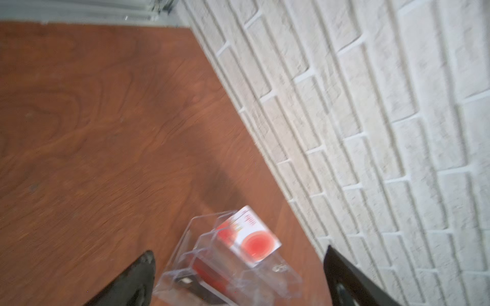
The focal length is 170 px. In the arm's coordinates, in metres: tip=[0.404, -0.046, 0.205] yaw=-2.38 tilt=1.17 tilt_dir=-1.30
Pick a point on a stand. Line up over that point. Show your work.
Stand: at (185, 238)
Going straight down, the gripper lands at: (119, 258)
Error right in the image ≈ 0.086 m
Error up in the image ≈ 0.026 m
Image right, in the arm's axes = (cos(yaw), sin(yaw)) = (cos(-2.38), sin(-2.38)) = (-0.724, -0.690)
Image up, in the arm's axes = (-sin(yaw), cos(yaw)) = (0.690, -0.724)
Move = error right · image right + error up · image up = 0.086 · (-0.724, -0.690) + 0.026 · (0.690, -0.724) = (-0.044, -0.078) m
Target = tip + move = (0.404, -0.046) + (-0.044, -0.078) = (0.360, -0.124) m
Distance to move = √((-0.044)² + (-0.078)²) = 0.090 m
Lined up already (within 0.02 m)? 0.090 ≥ 0.02, so no
